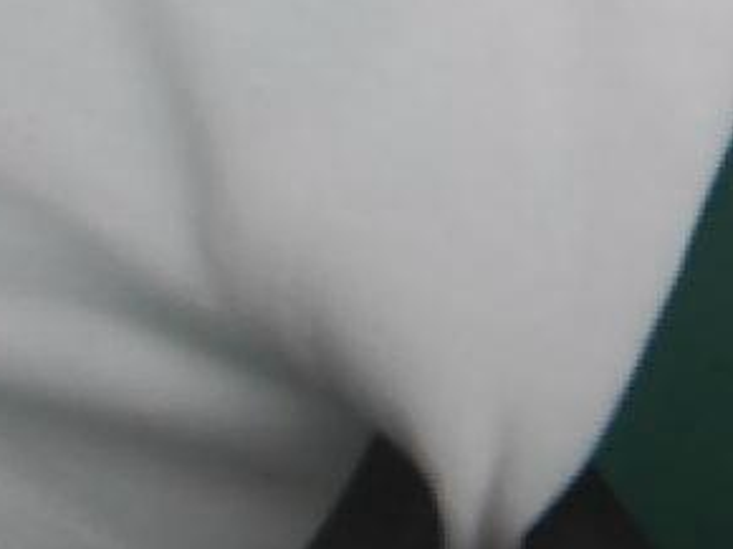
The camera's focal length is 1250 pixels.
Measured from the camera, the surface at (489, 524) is 107 millimetres away.
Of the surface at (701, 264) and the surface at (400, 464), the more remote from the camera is the surface at (701, 264).
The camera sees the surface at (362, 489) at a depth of 103 millimetres.
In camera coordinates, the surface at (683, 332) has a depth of 229 millimetres.
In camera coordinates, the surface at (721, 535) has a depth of 237 millimetres.
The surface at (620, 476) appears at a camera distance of 239 millimetres.
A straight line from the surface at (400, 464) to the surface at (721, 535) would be 150 millimetres long.
